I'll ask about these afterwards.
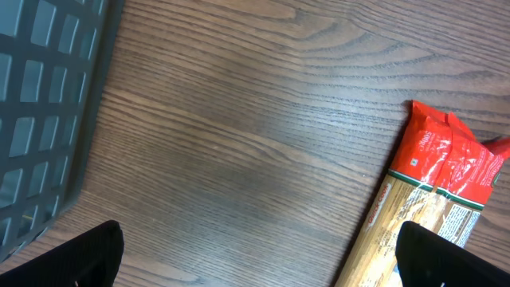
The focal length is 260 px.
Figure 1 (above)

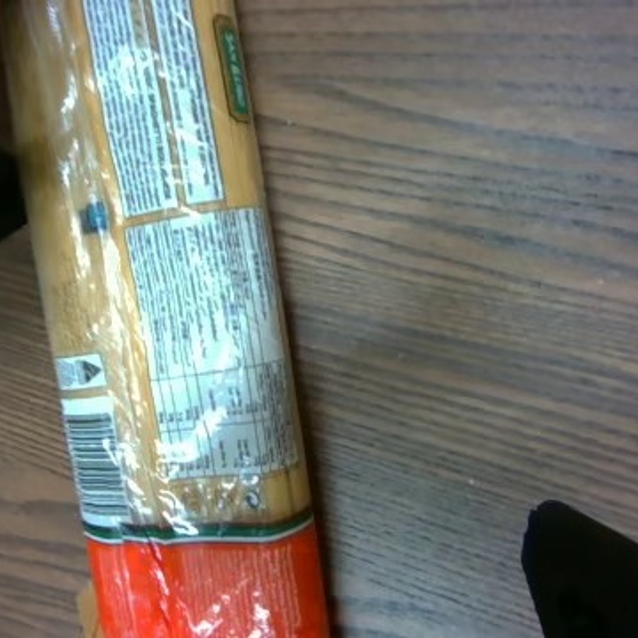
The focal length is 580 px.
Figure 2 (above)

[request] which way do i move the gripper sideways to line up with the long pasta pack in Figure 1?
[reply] right
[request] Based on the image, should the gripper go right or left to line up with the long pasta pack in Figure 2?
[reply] left
